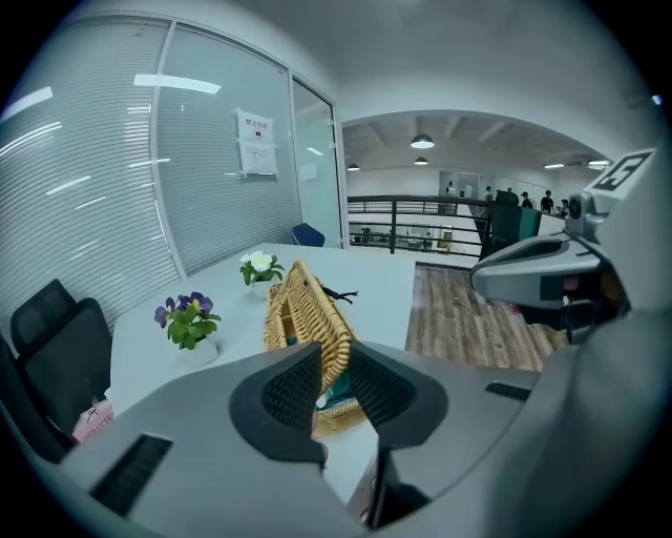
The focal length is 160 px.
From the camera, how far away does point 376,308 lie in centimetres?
38.6

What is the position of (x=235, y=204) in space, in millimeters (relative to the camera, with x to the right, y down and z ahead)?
(-635, -397, 880)

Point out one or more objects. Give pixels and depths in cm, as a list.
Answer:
- lid [306,314]: 13.3 cm

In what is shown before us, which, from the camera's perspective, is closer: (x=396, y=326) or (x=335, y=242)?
(x=396, y=326)

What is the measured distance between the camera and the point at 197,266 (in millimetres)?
722

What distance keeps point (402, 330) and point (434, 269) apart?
2.298m

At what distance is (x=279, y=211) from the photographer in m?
1.232

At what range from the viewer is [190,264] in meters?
0.681

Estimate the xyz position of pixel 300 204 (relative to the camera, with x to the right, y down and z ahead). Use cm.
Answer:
(-32.8, -59.8, 145.0)

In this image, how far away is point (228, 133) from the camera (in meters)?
0.702

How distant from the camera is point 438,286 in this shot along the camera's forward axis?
1762 mm

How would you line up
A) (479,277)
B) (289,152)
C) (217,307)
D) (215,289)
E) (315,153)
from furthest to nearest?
(315,153)
(289,152)
(215,289)
(217,307)
(479,277)

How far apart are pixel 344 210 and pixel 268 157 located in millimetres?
1464

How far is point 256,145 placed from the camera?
0.897 m

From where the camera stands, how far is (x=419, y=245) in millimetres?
2628

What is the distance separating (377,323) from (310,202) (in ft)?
5.278

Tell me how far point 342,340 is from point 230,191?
3.634ft

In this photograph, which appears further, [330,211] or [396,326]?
[330,211]
